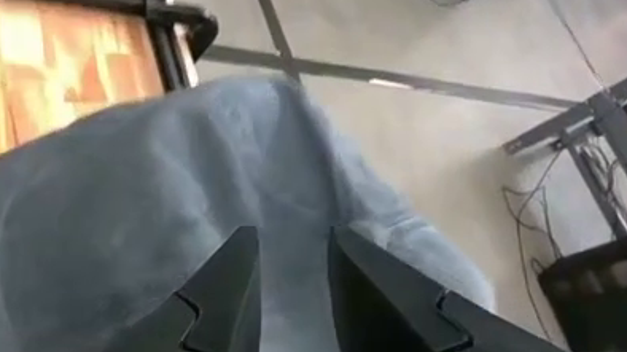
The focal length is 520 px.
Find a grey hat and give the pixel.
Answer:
[69, 249]

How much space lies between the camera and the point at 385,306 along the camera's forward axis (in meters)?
0.074

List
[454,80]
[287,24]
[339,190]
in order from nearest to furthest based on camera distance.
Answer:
1. [339,190]
2. [287,24]
3. [454,80]

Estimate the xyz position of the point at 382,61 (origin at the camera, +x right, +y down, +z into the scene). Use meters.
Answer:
(0.322, -0.547, 2.495)

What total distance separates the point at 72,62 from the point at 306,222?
12.55 inches

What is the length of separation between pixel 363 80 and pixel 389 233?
2.169 meters

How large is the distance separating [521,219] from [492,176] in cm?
24.7

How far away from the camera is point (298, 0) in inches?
89.97

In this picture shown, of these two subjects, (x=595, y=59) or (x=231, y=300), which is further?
(x=595, y=59)

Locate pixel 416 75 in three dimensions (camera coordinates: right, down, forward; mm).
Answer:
(503, -502, 2634)

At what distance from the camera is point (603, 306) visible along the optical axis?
2.323 m

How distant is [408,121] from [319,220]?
222.7 cm

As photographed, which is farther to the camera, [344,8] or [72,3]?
[344,8]

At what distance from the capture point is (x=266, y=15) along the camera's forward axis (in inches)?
83.32

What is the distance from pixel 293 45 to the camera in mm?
2132

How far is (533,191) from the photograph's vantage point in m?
2.854

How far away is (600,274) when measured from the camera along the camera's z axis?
91.90 inches

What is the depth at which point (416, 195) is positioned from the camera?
7.187 ft
